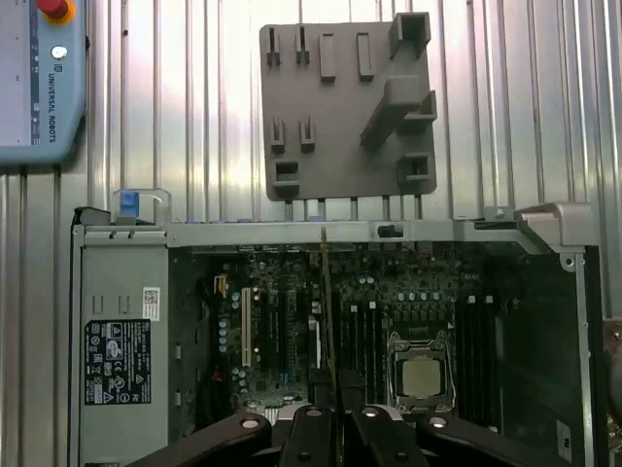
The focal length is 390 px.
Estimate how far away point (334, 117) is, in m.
0.466
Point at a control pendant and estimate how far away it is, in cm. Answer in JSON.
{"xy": [39, 88], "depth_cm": 43.1}
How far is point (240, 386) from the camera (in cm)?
43.6
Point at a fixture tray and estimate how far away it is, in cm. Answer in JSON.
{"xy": [340, 108], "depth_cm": 46.7}
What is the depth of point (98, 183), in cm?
46.0
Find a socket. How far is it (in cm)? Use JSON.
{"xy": [420, 374], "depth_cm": 43.6}
